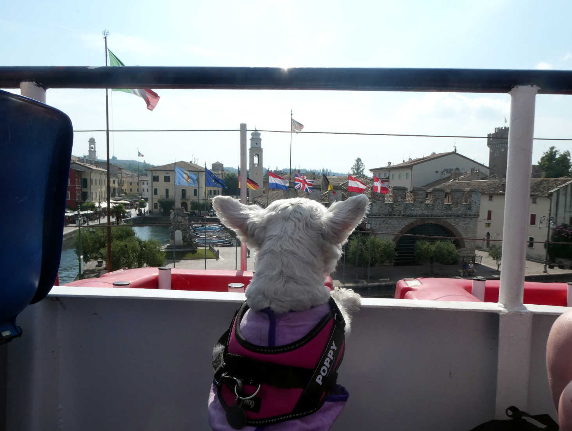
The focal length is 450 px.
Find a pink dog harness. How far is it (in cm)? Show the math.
Pixel: (277, 372)
Endpoints: (217, 395), (343, 347)
Apparent size = √((343 - 217)² + (395 - 347)²) = 135 px
True size ≈ 19.9 cm
Distance from the camera = focal length · true size / apparent size = 450 · 19.9 / 135 = 66.3 cm
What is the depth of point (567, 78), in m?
0.71
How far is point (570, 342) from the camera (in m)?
0.61
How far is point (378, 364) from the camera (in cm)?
74.4
